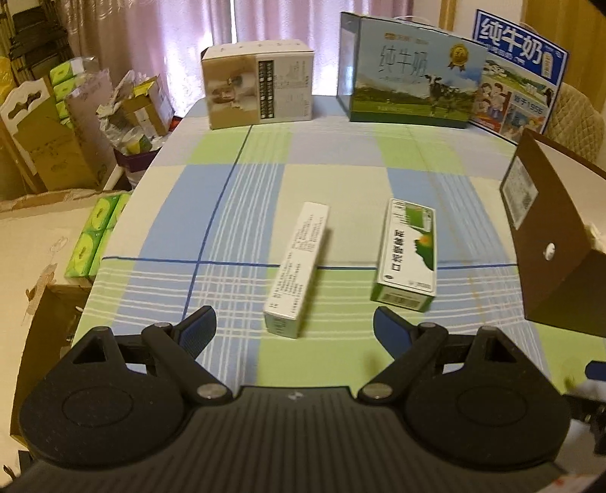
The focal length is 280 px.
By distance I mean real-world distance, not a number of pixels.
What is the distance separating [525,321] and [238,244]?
1.082 feet

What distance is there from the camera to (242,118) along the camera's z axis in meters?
0.45

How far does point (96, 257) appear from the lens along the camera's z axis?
49.8cm

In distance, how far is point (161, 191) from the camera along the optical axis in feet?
1.16

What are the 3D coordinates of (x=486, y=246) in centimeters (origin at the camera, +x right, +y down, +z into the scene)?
(23.7, 0.6, 29.5)

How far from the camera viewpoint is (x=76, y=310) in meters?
0.47

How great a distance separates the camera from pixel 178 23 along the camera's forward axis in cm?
100.1

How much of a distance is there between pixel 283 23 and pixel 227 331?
4.566ft

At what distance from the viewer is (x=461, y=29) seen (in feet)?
1.98

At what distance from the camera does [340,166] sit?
38.9 centimetres

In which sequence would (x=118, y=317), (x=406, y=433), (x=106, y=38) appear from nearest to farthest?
1. (x=406, y=433)
2. (x=118, y=317)
3. (x=106, y=38)

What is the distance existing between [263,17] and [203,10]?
302 mm

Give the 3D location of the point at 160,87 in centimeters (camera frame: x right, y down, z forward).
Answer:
(-49.6, -56.4, 84.0)

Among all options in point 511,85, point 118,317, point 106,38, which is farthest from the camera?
point 106,38

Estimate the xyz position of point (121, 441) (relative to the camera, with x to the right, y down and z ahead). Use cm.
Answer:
(-3.4, 4.0, 3.7)

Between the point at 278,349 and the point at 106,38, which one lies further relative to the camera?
the point at 106,38

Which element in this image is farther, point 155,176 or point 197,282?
point 155,176

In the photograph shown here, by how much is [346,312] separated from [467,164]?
359 mm

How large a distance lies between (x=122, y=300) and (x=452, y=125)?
2.109 feet

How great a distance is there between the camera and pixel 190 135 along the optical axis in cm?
45.0

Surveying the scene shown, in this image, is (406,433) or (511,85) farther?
(511,85)

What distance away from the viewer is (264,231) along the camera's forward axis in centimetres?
30.7

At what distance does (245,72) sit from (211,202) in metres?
0.23
